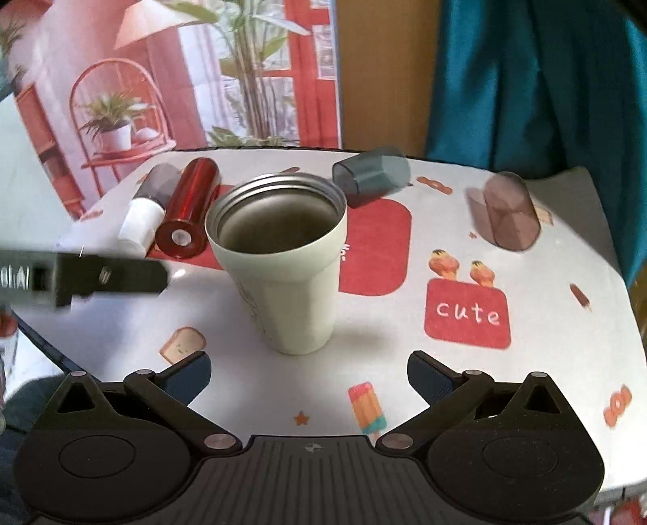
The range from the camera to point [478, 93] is 35.1 cm.
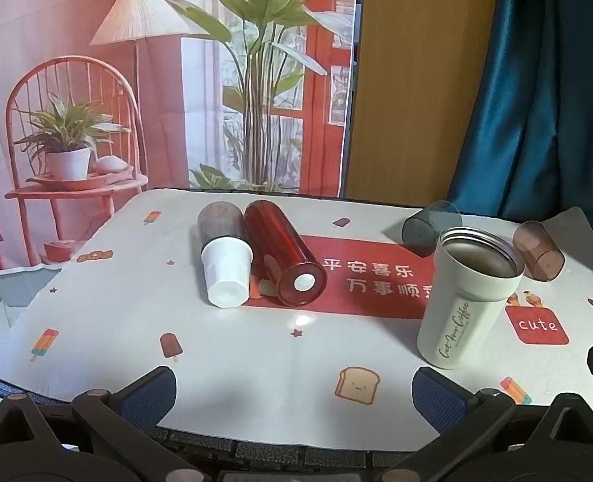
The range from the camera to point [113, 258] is 51.0 cm.
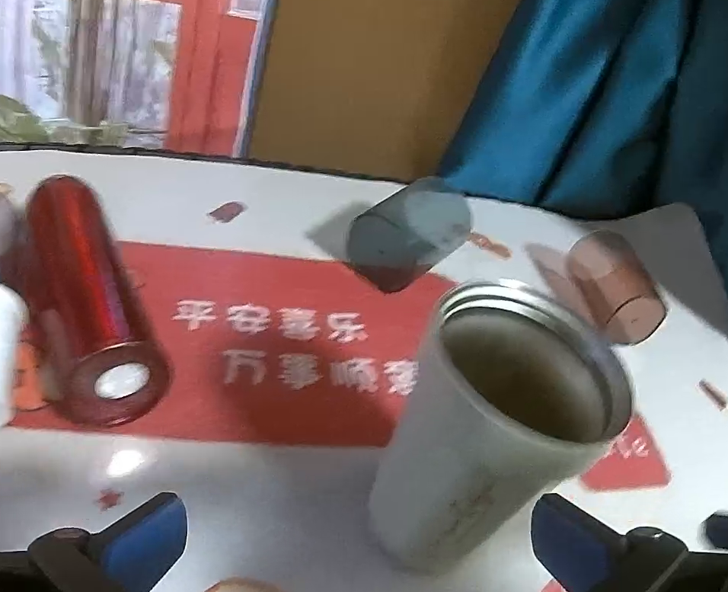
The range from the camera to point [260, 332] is 37.8 cm.
